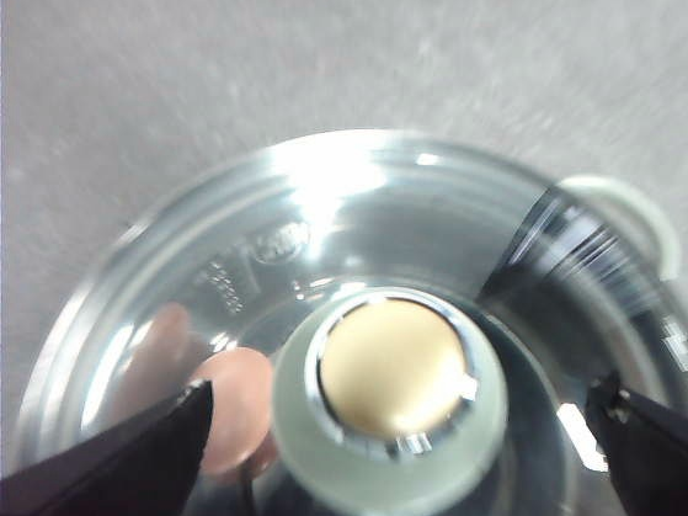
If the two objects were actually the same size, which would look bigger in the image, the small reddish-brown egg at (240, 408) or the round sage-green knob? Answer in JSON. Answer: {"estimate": "the round sage-green knob"}
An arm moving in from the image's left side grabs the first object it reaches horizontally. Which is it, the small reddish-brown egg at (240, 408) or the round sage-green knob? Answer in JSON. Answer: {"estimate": "the small reddish-brown egg"}
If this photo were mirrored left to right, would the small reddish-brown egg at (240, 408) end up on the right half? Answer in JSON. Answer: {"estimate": "yes"}
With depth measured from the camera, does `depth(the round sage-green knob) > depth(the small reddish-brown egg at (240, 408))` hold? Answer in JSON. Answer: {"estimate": "no"}
